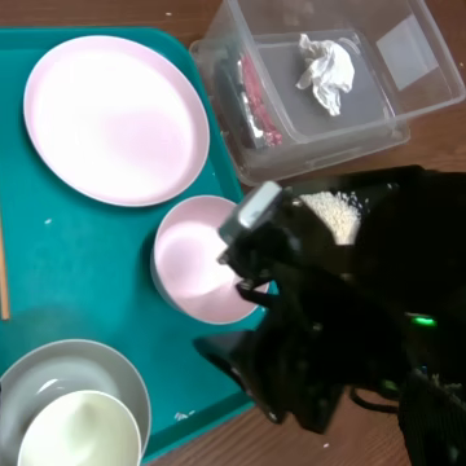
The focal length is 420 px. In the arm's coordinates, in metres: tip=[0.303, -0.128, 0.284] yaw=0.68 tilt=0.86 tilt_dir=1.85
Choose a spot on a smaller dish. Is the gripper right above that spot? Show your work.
Smaller dish: pixel (194, 282)
Going straight down, the gripper lands at: (53, 372)
Error right in the picture ~ 0.123 m
Error up in the picture ~ 0.085 m
Picture right, in the arm's axes = (cos(yaw), sin(yaw)) = (cos(0.68), sin(0.68)) = (0.778, 0.629)
Picture up, in the arm's axes = (-sin(yaw), cos(yaw)) = (-0.629, 0.778)
Move = error right * picture right + error up * picture up = 0.123 * (0.778, 0.629) + 0.085 * (-0.629, 0.778) = (0.042, 0.143) m
Target = tip + move = (0.303, -0.128) + (0.042, 0.143) = (0.345, 0.015) m
Distance to move = sqrt(0.042**2 + 0.143**2) = 0.149 m
Lined up (within 0.02 m)? 0.149 >= 0.02, so no
